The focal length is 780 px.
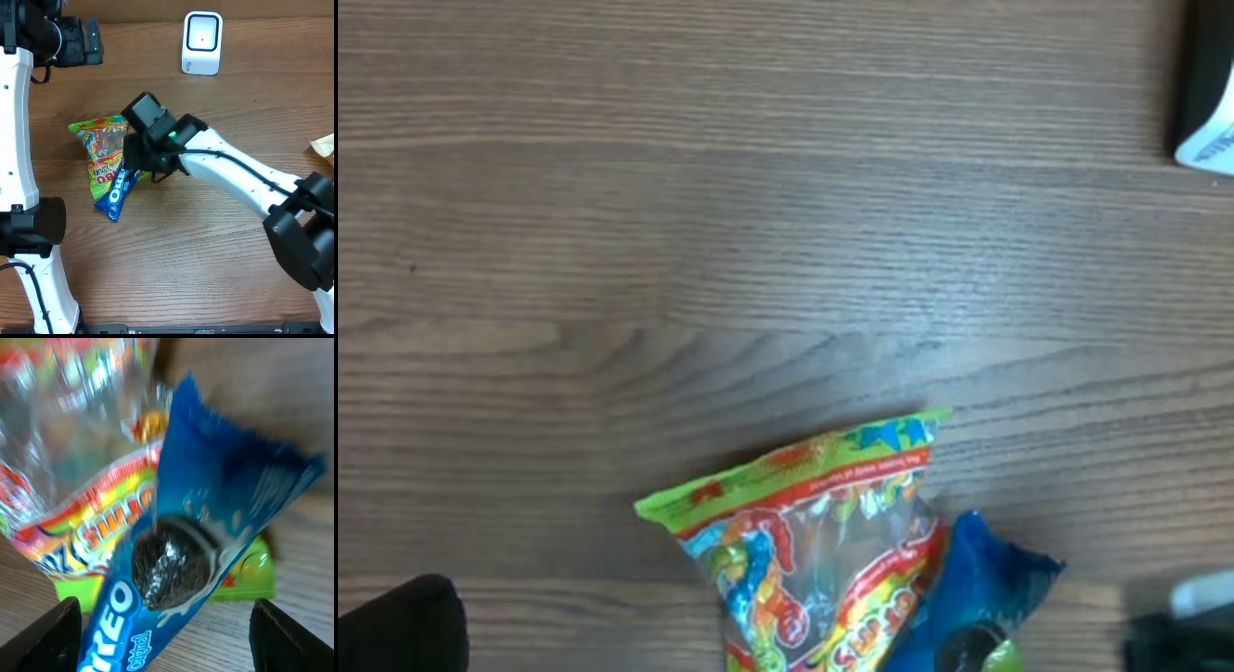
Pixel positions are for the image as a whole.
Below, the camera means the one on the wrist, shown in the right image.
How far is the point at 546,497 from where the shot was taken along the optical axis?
0.384m

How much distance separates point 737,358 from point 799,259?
0.059 m

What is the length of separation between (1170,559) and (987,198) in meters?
0.211

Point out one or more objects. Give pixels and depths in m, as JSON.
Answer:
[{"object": "gummy bag", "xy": [808, 585], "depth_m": 0.329}]

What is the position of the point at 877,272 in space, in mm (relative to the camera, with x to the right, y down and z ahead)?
(47, -32, 390)

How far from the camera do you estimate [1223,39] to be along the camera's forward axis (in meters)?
0.352

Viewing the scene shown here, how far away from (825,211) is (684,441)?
0.441ft

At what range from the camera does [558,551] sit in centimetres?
38.3

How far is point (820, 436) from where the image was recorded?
0.347 m

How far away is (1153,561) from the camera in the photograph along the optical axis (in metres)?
0.384

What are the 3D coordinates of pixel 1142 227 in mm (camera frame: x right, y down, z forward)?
(188, -57, 392)

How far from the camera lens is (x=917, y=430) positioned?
1.150 feet

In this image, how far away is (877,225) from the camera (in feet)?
1.285

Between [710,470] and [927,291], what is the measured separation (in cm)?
14.0

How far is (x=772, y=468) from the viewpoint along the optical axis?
1.108 ft
